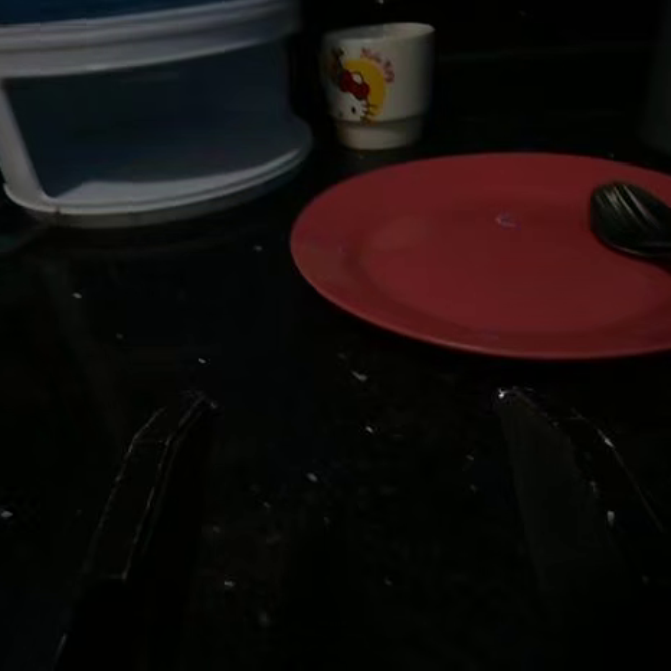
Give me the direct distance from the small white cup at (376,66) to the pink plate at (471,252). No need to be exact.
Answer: Straight line: 19 cm.
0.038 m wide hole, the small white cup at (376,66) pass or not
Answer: No.
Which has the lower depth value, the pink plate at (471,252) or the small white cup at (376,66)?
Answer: That's the pink plate.
